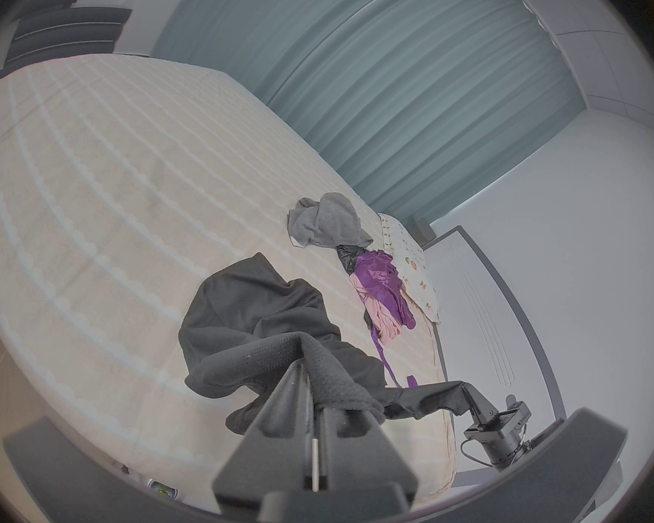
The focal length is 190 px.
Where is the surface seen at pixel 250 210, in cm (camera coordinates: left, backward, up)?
(17.1, -41.1, 11.7)

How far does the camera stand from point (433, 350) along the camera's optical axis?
0.81 metres

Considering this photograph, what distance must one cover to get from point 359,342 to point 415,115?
156.2 centimetres

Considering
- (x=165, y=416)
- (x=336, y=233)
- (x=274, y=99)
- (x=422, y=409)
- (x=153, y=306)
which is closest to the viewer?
(x=165, y=416)

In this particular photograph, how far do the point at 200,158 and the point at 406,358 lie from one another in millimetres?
820

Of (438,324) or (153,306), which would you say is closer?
(153,306)

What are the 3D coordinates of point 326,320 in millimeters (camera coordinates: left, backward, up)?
(1, -360, -112)

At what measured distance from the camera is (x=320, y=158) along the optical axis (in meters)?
1.14

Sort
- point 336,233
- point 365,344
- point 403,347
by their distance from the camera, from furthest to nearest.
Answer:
point 403,347 > point 336,233 > point 365,344

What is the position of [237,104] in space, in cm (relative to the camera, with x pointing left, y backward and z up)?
(40.7, -69.8, 74.0)

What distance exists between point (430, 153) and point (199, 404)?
5.938 feet

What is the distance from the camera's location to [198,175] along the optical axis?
0.34 m

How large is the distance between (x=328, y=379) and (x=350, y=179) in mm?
1657

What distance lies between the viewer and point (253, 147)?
22.45 inches

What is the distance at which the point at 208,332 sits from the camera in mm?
195

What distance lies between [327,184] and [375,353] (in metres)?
0.79

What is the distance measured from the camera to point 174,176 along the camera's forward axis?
0.960 feet

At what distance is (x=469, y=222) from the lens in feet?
4.16

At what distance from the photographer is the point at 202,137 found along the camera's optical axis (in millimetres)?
405

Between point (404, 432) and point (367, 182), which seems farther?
point (367, 182)

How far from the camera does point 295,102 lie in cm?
121.5

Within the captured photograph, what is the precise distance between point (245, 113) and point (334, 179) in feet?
1.92

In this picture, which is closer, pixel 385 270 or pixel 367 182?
pixel 385 270
